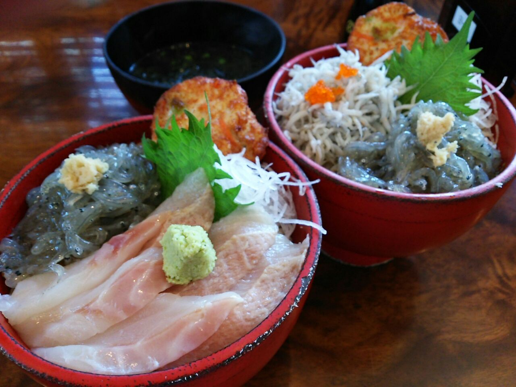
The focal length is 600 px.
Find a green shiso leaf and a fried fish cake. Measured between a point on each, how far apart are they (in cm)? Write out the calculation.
Green shiso leaf: pixel (189, 159), depth ≈ 26.2 cm
Fried fish cake: pixel (222, 111), depth ≈ 28.2 cm
Difference across the image ≈ 2.7 cm
Depth difference = 28.2 - 26.2 = 2.0 cm
Distance = sqrt(difference across the image^2 + depth difference^2) = sqrt(2.7^2 + 2.0^2) = 3.4 cm
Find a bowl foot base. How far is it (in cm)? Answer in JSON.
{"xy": [352, 256], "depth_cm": 30.0}
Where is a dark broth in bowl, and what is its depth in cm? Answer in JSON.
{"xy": [195, 62], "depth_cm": 38.5}
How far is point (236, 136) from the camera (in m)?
0.279
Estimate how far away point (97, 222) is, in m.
0.252
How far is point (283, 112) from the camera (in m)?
0.314
